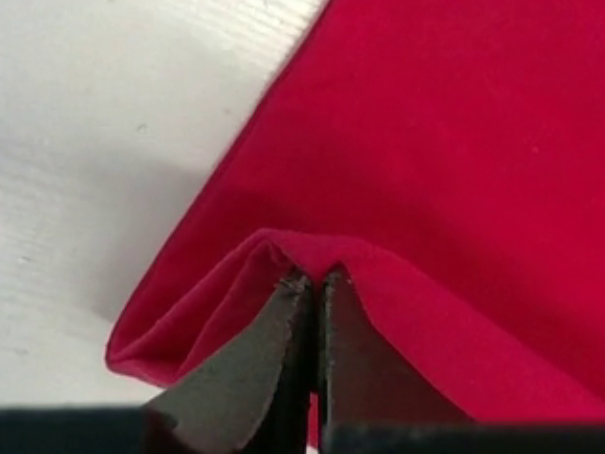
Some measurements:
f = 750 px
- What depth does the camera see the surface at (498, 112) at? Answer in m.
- 0.223 metres
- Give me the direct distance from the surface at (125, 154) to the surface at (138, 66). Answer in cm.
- 2.4 centimetres
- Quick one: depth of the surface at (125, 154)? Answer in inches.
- 8.2 inches
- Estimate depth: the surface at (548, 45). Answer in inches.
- 8.7 inches
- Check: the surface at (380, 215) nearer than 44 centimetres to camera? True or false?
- true
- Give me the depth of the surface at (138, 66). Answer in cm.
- 20.3 centimetres
